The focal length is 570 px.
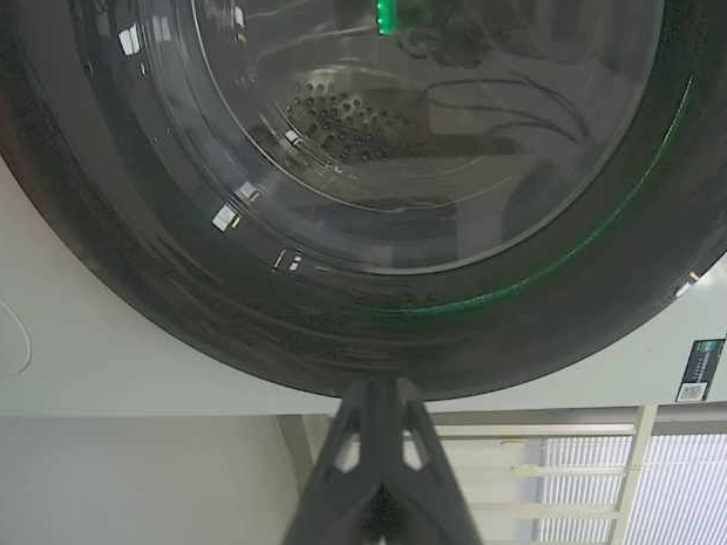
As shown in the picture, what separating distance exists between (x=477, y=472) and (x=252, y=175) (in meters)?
1.60

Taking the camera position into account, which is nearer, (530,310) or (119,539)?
(530,310)

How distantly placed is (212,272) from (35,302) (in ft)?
0.66

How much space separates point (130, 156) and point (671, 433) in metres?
1.70

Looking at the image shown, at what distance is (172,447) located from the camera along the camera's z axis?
1066mm

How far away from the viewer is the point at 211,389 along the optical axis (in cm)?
53.5

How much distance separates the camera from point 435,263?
437 mm

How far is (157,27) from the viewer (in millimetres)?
407

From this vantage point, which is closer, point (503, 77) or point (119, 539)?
point (503, 77)

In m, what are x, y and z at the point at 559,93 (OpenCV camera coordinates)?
(0.137, -0.124, 0.404)

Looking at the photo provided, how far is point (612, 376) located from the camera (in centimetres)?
48.8

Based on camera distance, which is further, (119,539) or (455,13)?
(119,539)

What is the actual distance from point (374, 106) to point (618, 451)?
5.208 feet

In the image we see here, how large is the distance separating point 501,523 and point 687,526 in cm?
62.6

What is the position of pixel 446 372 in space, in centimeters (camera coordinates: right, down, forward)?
(6.5, 7.8, 43.3)

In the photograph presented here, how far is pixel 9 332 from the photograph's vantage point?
21.01 inches

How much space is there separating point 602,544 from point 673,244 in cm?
177.4

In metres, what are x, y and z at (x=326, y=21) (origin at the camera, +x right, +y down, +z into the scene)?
(-0.025, -0.178, 0.427)

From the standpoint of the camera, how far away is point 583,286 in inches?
16.12

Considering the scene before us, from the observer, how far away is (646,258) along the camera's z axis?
392mm

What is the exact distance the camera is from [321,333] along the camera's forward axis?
1.460 ft
